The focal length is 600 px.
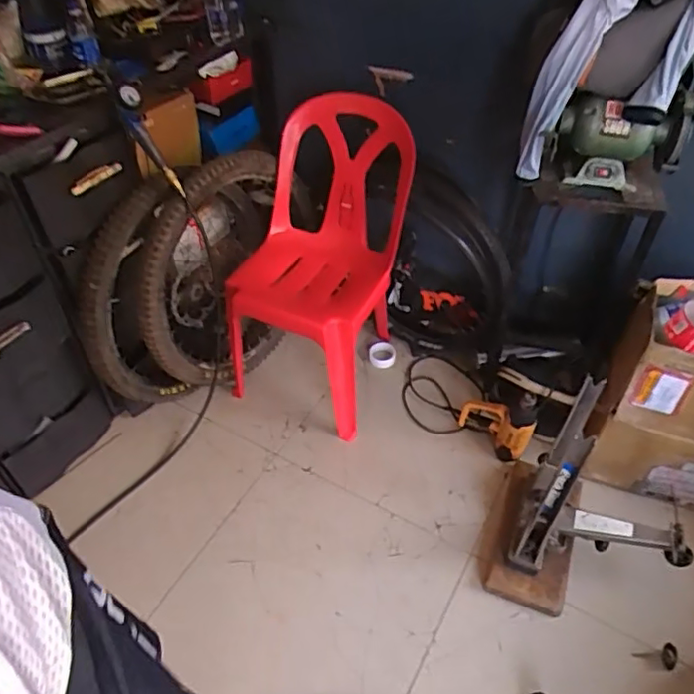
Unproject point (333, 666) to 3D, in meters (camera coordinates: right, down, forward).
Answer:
(-0.030, 0.703, 1.326)

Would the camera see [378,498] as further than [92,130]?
Yes

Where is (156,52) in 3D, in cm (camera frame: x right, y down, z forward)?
(-49.8, -77.1, 157.6)

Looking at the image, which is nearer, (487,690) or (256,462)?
(487,690)

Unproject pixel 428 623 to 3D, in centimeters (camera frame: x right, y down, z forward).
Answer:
(18.5, 63.1, 137.5)

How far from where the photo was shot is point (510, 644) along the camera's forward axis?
1.36 m

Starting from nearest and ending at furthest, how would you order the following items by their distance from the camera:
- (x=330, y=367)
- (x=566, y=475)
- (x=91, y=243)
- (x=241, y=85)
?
(x=566, y=475) → (x=91, y=243) → (x=330, y=367) → (x=241, y=85)

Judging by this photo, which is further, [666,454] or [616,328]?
[616,328]

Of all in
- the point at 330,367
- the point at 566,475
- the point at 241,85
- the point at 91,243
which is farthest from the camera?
the point at 241,85

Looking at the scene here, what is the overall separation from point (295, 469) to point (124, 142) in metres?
0.94

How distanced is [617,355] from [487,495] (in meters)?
0.53

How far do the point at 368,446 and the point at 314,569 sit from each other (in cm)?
38.8

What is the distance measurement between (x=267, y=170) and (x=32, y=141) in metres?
0.57

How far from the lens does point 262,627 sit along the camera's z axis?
1385mm

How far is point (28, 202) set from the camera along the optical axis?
1281 mm

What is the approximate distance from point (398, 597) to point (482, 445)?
1.605 feet

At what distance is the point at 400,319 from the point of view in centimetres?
201.5

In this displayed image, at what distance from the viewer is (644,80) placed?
3.966 feet

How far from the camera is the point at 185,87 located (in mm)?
1676

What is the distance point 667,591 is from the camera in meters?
1.39

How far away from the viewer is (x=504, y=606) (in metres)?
1.41

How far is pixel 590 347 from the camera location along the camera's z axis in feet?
5.64

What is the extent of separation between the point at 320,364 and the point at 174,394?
1.463 feet
